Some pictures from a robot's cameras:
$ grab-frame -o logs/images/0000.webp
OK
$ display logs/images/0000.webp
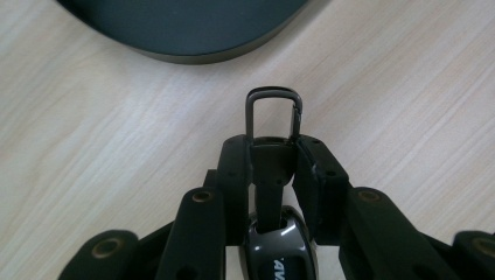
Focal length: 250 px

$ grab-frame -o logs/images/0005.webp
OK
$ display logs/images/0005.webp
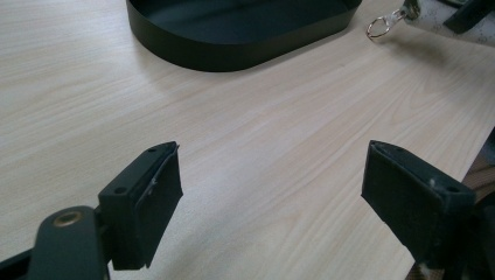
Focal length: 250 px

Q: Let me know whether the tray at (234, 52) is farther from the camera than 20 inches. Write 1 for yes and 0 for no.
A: 0
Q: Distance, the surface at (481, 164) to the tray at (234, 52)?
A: 10.4 inches
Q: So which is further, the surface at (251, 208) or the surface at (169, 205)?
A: the surface at (251, 208)
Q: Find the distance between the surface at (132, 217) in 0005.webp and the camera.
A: 2.5 inches
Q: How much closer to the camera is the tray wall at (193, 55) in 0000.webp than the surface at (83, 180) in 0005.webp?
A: 1.4 inches
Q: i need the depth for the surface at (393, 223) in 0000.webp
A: 2.4 inches
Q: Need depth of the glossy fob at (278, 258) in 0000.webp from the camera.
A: 4.1 inches
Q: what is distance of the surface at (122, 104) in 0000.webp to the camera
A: 5.6 inches
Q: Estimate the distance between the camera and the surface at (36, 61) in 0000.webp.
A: 5.4 inches
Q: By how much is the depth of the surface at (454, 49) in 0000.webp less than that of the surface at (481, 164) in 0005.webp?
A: 3.8 inches
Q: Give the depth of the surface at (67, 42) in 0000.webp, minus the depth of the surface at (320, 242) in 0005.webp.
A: -0.9 inches
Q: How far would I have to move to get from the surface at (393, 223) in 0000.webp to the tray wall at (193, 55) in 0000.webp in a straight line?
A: 3.9 inches
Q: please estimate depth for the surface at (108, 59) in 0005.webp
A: 8.1 inches
